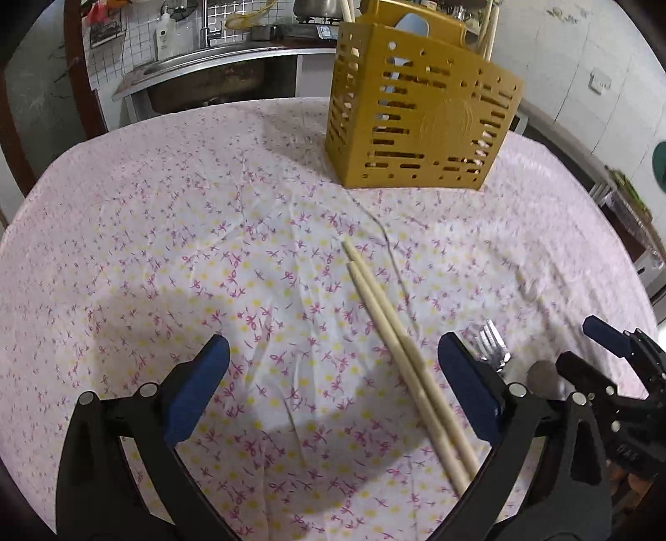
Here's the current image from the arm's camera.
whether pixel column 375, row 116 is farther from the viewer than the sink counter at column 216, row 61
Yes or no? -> no
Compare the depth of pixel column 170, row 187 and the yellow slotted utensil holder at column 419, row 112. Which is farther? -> pixel column 170, row 187
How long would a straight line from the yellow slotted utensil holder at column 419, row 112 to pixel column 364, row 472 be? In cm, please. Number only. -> 21.8
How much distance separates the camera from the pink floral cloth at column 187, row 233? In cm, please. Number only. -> 15.5
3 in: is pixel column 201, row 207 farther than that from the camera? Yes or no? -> yes
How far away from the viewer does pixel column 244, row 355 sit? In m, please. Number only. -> 0.117
